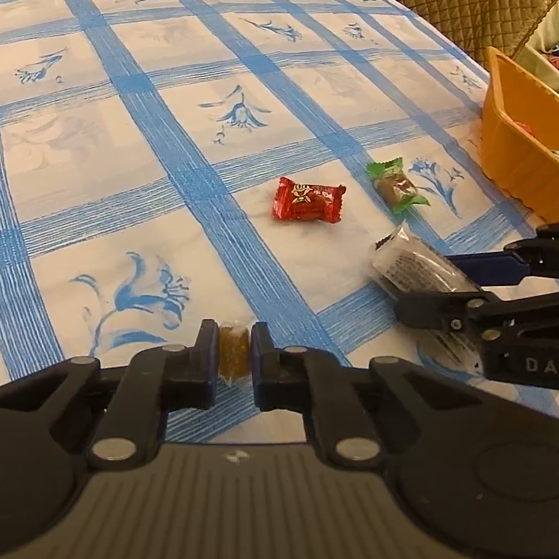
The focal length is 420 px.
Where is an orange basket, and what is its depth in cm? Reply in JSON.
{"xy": [543, 150], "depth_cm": 25.0}
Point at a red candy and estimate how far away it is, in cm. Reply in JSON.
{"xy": [307, 201], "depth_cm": 23.3}
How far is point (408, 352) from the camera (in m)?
0.202
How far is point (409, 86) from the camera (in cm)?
38.9
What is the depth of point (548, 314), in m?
0.123
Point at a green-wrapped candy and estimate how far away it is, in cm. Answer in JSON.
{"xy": [395, 184], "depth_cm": 25.9}
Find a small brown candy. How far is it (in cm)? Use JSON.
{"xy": [233, 355], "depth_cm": 13.6}
